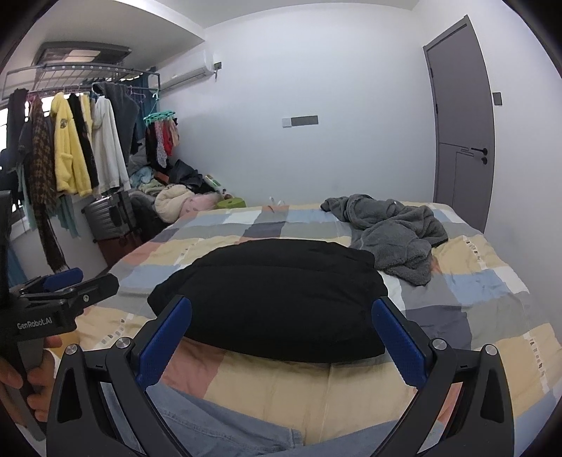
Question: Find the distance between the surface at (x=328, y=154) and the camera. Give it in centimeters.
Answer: Approximately 195.0 centimeters.

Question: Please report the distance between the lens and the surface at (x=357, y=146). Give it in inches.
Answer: Approximately 73.0 inches.

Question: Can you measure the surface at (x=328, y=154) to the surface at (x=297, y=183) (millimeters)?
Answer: Approximately 432 millimeters.

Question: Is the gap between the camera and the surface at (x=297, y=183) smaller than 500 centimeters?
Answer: Yes.

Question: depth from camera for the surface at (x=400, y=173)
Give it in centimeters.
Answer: Approximately 186.1 centimeters.

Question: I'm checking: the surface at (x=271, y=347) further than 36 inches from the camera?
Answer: No.

